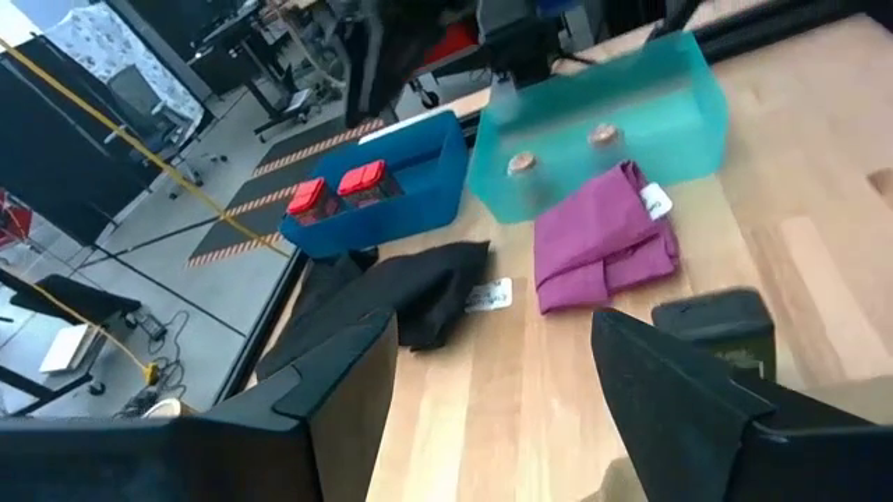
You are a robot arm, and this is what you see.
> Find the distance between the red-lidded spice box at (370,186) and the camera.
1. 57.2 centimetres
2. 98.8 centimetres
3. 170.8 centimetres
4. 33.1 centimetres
1.
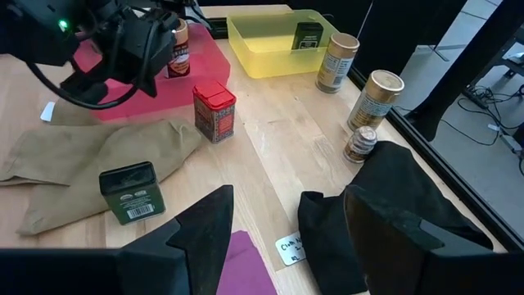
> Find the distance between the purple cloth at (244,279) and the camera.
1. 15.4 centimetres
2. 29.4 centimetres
2.
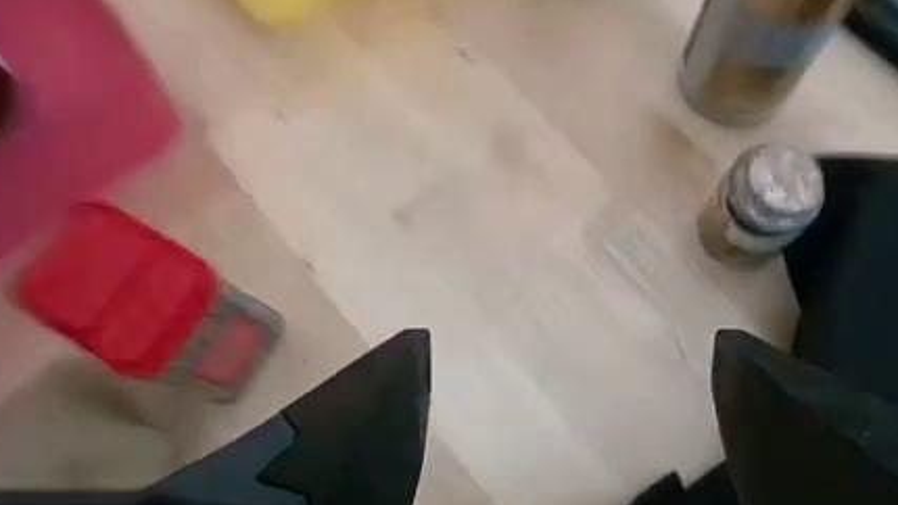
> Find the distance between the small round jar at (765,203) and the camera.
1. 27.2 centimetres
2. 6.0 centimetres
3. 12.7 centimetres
1.
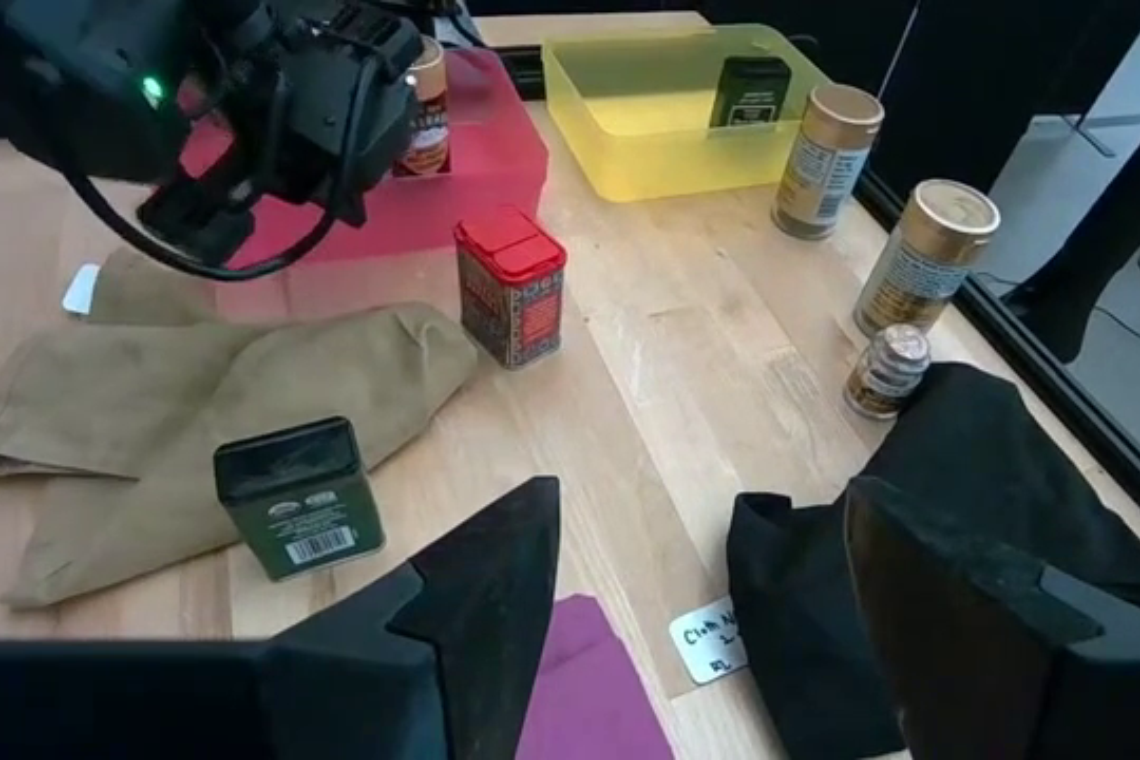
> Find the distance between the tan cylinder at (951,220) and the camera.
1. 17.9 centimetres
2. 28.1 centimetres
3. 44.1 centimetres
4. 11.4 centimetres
3.
